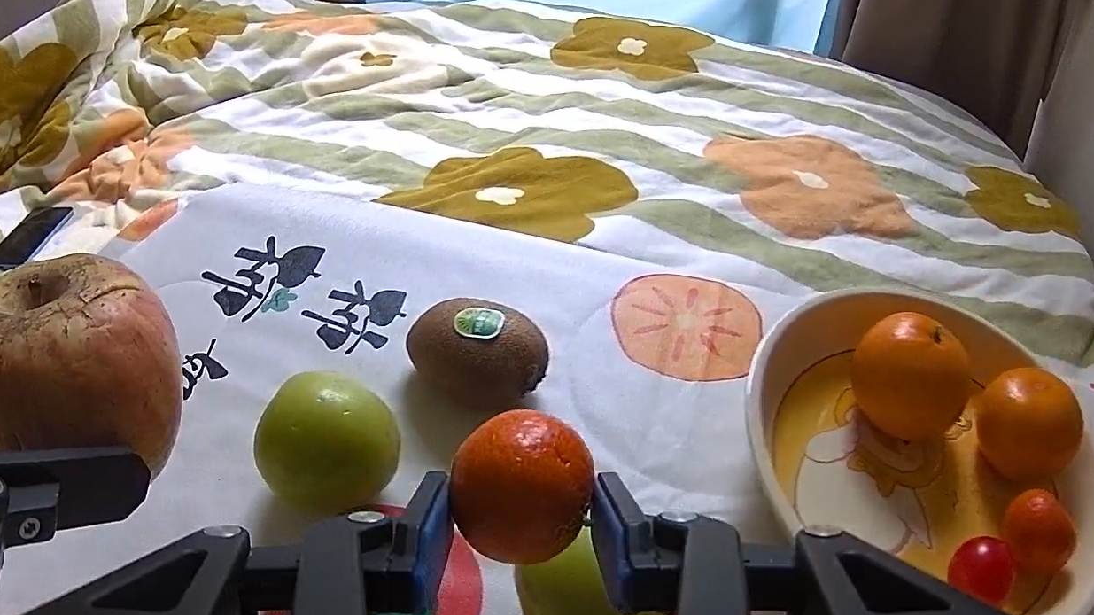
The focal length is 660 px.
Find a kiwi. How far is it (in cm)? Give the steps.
Pixel: (477, 354)
Edges: (415, 321), (538, 383)
Size in the image = sqrt((538 - 415)**2 + (383 - 321)**2) = 138 px
True size ~ 6.0 cm
Depth = focal length * true size / size in the image = 660 * 6.0 / 138 = 28.7 cm
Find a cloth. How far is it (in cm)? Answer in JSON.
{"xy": [562, 300], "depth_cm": 34.6}
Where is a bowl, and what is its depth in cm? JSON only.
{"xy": [765, 442], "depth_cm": 25.2}
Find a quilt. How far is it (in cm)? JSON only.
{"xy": [508, 88], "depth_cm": 99.4}
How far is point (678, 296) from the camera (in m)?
0.351
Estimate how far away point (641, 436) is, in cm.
28.2
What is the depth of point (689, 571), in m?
0.081
